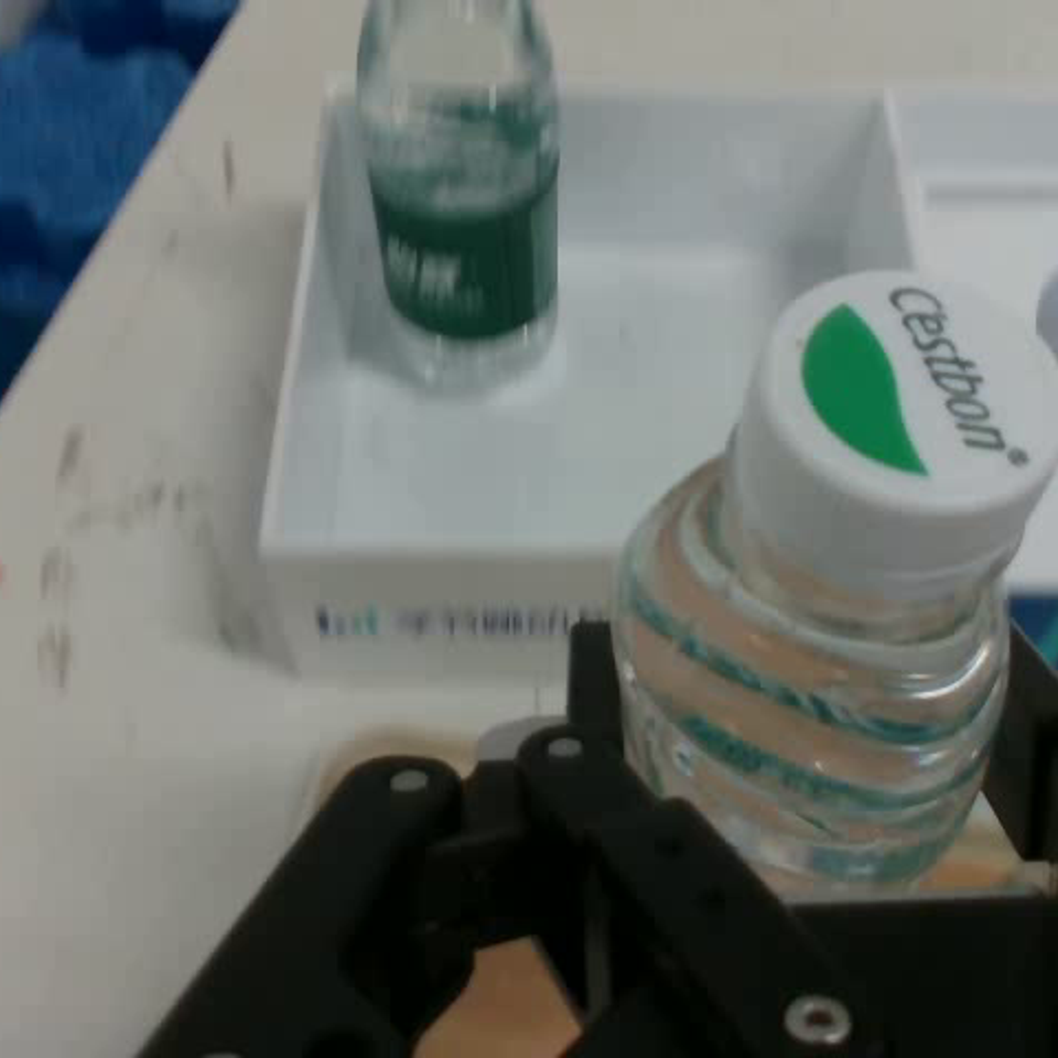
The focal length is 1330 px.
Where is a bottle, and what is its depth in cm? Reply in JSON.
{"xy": [457, 89], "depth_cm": 37.0}
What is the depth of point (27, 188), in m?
0.58
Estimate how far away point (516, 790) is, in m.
0.14
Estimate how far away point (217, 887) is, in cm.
38.1
